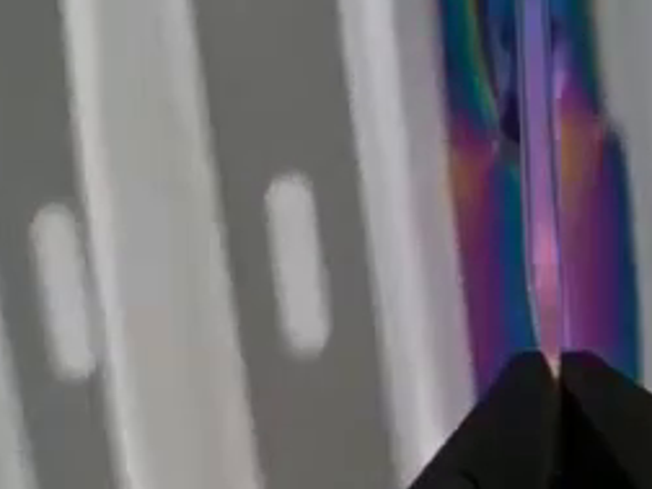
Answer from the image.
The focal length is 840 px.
Input: Point [482, 438] and point [316, 53]: which is further from the camera? Tell me briefly.
Output: Looks like point [316, 53].
Input: In this picture, how far from the camera is point [523, 187]? Tell me briefly.
Output: About 185mm.
Input: What's the distance to point [389, 197] from the camera position? Tell me briefly.
Output: About 189mm from the camera.
Input: Need depth of point [355, 335] from the camera. Tell me briefly.
Output: The depth is 194mm.
Input: Please estimate how far point [479, 234] lies from point [389, 197]. Tell me briefly.
Output: Estimated: 22mm.
